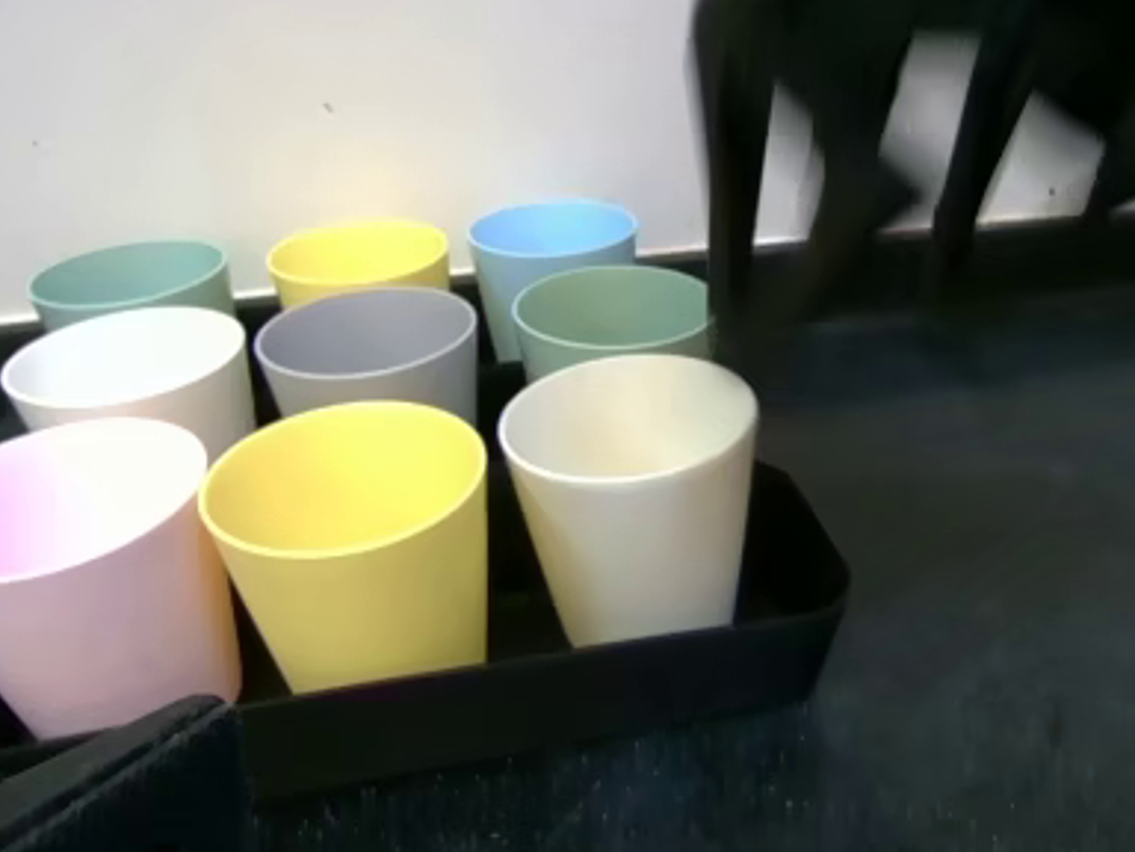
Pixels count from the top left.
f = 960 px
If someone behind the camera can't find the pink cup at (96, 599), should I say check to the left or right of the yellow cup at (347, 492)?

left

With x increasing to the right across the image, is the x-coordinate of the pink cup at (96, 599) less than that of the yellow cup at (347, 492)?

yes

